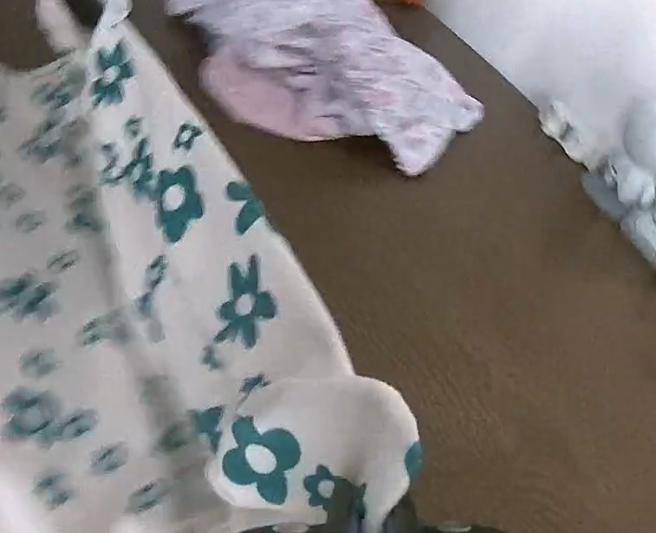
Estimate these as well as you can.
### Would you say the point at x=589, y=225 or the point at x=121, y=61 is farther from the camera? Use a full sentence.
Comparing the point at x=121, y=61 and the point at x=589, y=225, the more distant object is the point at x=589, y=225.

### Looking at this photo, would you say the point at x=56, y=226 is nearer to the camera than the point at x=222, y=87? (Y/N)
Y

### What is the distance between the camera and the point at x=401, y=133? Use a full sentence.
Seen from the camera, the point at x=401, y=133 lies at a depth of 49.9 cm.

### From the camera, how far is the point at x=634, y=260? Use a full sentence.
The picture puts the point at x=634, y=260 at a depth of 55.3 cm.

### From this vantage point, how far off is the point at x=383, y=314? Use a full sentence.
The point at x=383, y=314 is at a depth of 37.8 cm.

